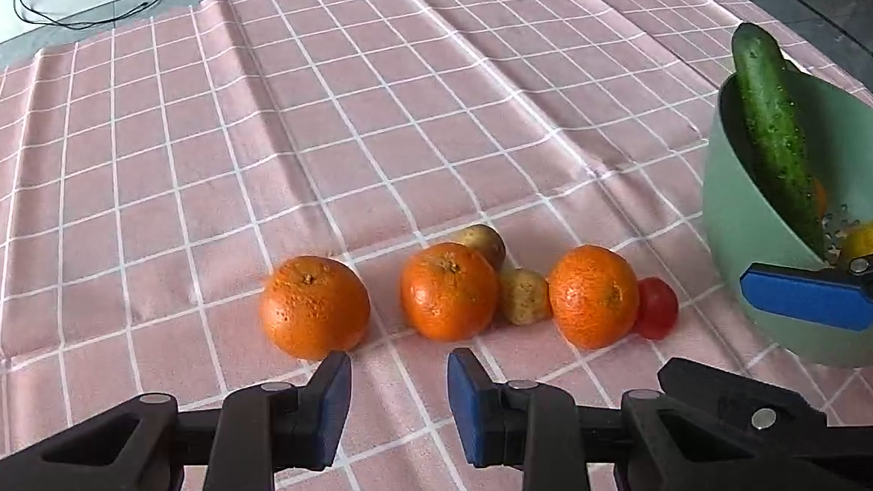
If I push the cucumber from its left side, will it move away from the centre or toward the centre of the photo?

Away from the centre

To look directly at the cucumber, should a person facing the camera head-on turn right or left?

Left

